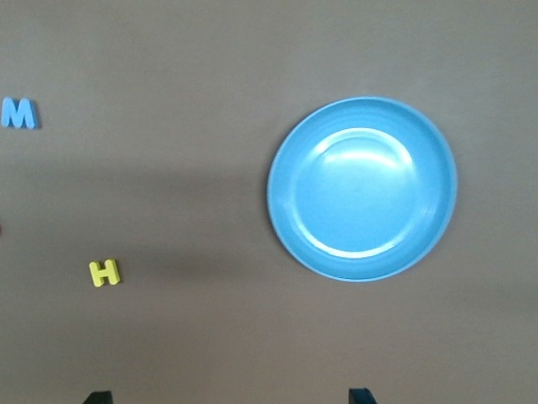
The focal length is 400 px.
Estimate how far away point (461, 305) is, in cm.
46.9
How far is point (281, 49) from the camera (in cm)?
42.1
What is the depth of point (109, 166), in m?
0.459
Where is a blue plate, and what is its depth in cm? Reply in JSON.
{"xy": [362, 185], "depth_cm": 44.2}
